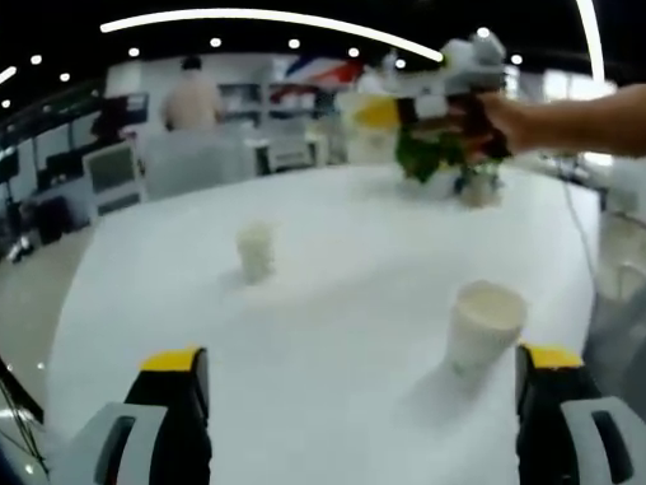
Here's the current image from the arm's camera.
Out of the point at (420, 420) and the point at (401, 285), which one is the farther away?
The point at (401, 285), it's more distant.

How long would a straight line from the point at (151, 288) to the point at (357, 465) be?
I'd say 425 millimetres.

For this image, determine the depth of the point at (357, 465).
172 millimetres, roughly.

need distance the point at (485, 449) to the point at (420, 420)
Estimated: 73 millimetres.

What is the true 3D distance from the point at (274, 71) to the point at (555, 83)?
About 5629 millimetres.

